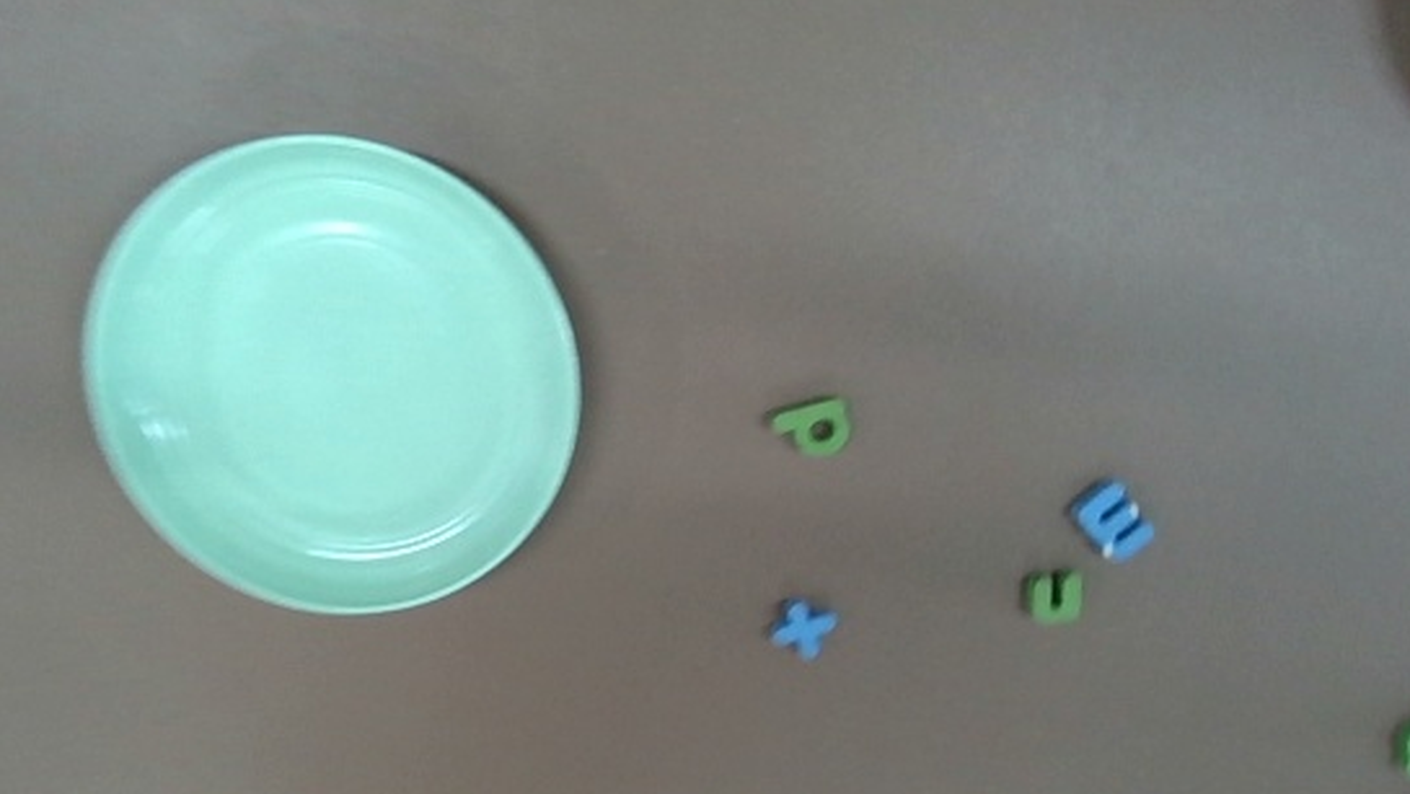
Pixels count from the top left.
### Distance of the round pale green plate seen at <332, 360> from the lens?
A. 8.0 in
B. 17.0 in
B. 17.0 in

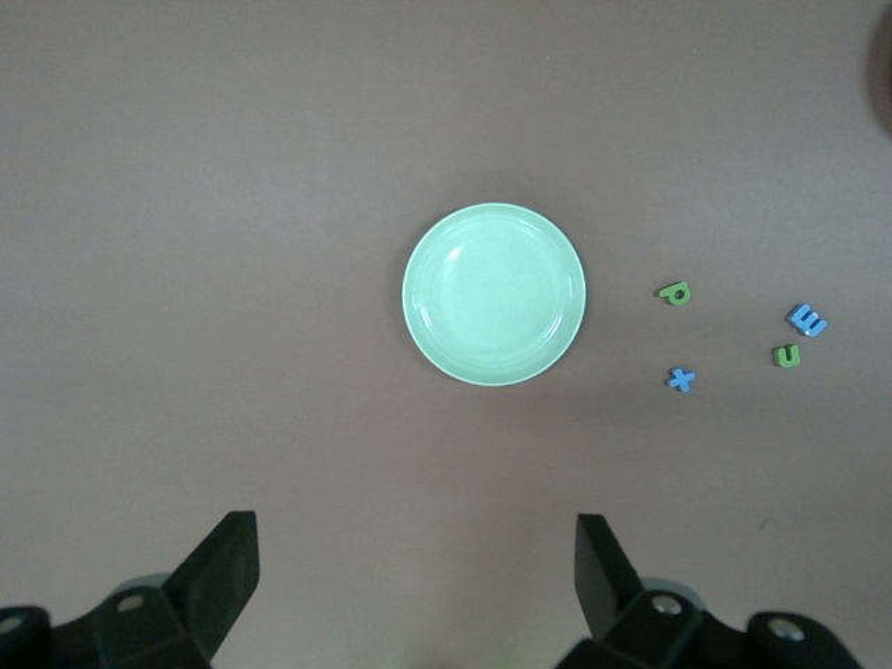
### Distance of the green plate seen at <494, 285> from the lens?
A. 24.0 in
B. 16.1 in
A. 24.0 in

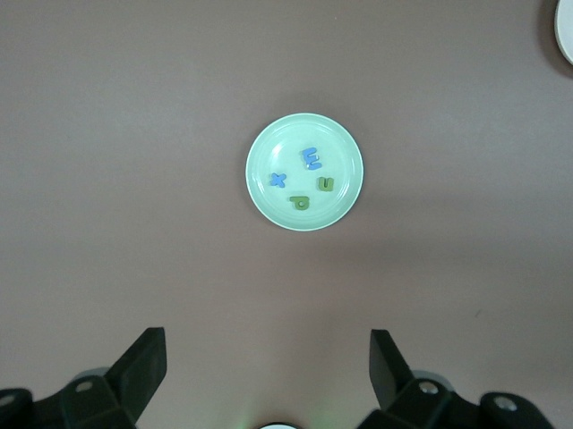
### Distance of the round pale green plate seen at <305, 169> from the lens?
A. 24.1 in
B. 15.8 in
A. 24.1 in

